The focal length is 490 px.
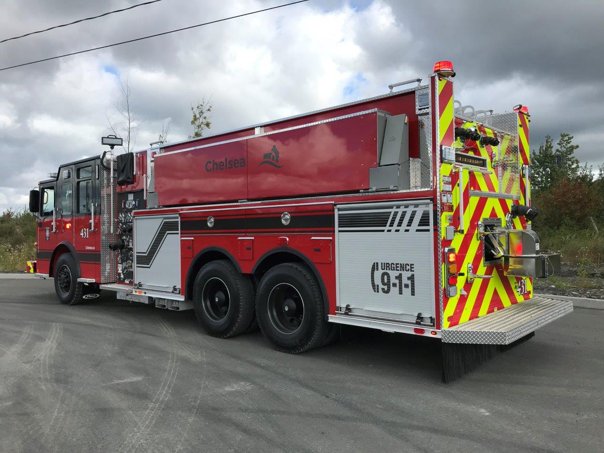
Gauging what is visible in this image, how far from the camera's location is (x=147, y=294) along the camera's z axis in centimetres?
767

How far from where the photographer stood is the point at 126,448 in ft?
11.4

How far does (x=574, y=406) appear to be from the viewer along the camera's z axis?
13.6 feet

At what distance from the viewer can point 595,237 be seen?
14.1m

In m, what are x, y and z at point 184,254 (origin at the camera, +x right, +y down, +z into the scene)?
(-1.70, 0.40, 7.08)

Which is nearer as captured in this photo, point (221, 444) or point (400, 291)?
point (221, 444)

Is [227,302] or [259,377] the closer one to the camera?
[259,377]

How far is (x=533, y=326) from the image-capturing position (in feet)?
16.2

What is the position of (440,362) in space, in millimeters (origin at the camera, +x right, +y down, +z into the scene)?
(1545, 1514, 5461)

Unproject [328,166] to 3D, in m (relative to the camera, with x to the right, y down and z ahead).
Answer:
(0.29, -0.66, 5.42)

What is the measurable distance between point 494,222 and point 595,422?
2.30 metres

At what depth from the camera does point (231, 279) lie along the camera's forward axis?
6.41m

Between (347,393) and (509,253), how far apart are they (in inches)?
94.2

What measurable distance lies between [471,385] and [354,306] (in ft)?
4.43

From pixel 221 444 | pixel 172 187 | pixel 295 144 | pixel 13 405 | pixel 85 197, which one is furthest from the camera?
pixel 85 197

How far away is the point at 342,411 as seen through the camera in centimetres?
411

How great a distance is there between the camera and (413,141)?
4977 millimetres

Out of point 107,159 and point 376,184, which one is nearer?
point 376,184

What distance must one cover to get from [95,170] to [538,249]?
7.28m

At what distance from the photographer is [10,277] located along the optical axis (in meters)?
15.8

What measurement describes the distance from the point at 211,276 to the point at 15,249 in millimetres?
19285

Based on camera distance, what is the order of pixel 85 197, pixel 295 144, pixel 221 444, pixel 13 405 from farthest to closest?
pixel 85 197, pixel 295 144, pixel 13 405, pixel 221 444

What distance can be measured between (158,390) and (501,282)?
386cm
